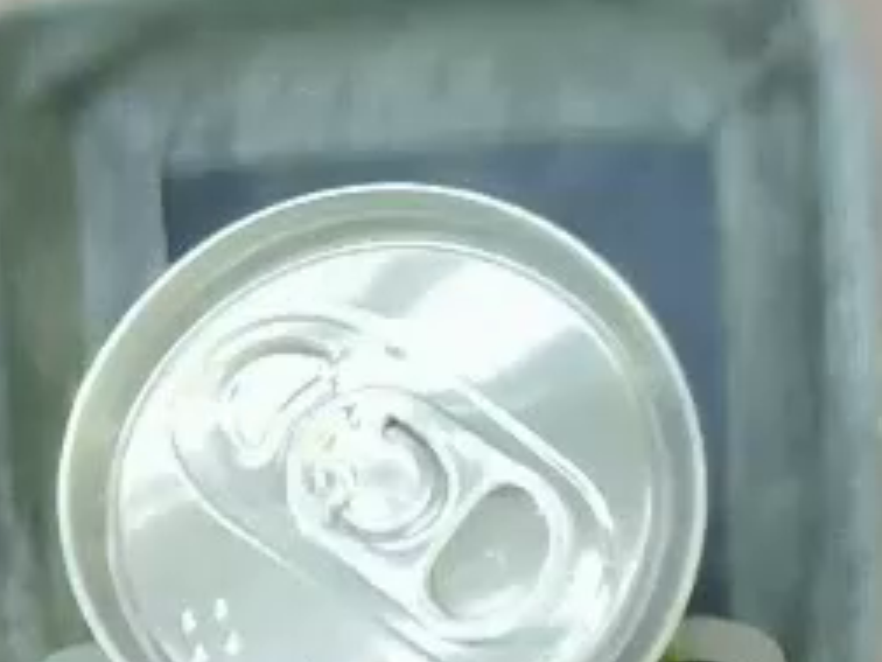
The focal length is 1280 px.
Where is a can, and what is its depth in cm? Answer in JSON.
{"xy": [383, 453], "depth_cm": 10.1}
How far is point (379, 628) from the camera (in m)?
0.097
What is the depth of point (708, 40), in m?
0.317
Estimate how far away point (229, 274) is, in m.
0.109
